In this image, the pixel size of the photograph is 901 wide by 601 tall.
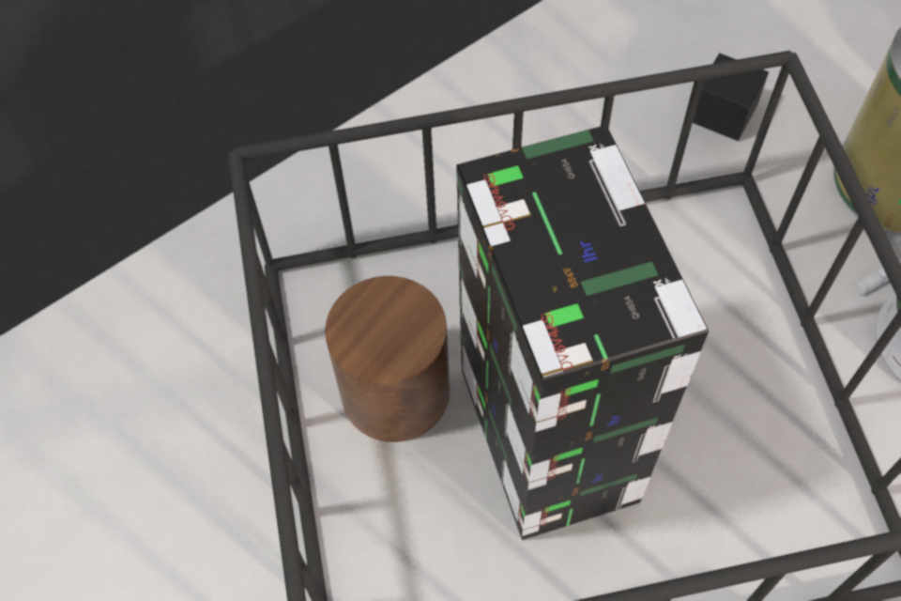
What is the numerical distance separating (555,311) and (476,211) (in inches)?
2.03

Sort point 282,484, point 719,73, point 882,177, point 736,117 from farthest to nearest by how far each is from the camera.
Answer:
point 736,117
point 882,177
point 719,73
point 282,484

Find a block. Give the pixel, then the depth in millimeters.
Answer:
(729, 100), 626 millimeters

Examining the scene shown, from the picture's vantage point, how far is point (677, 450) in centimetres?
55.2

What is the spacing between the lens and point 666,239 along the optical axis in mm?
616

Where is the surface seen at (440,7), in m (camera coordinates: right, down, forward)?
(-0.008, -0.246, 0.905)

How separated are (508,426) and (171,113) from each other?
431 mm

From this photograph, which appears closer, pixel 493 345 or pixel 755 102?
pixel 493 345

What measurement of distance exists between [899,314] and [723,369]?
11.5 cm

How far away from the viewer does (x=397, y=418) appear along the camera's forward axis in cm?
53.1

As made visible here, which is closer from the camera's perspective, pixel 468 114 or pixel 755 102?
pixel 468 114

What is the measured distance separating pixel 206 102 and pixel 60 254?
0.160 m

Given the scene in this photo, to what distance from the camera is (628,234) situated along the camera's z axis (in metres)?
0.400

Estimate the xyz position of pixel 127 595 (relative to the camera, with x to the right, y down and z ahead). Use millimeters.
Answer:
(-156, 143, 521)

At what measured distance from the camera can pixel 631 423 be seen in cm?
43.5

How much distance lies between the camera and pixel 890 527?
20.62 inches

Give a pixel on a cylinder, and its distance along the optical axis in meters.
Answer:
[389, 357], 0.502 meters

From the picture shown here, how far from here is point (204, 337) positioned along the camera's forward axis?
590 mm

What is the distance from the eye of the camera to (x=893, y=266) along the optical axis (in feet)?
1.565
